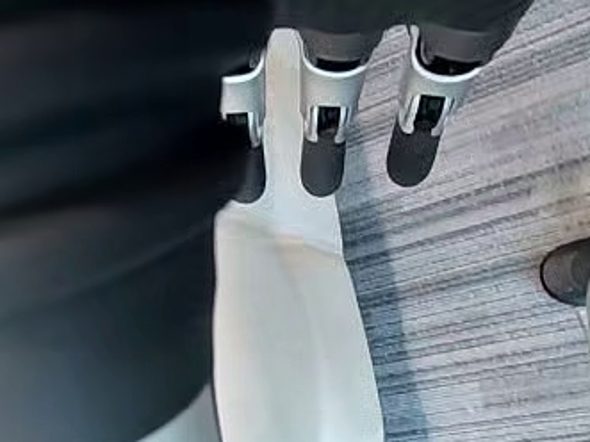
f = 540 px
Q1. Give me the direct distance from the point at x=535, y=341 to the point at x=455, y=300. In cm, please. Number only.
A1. 8.8

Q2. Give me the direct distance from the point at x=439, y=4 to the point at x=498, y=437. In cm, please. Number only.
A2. 57.4

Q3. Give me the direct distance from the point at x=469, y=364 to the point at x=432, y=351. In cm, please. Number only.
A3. 4.1

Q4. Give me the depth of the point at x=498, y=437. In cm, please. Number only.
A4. 56.4

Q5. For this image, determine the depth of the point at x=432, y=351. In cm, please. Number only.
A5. 59.9

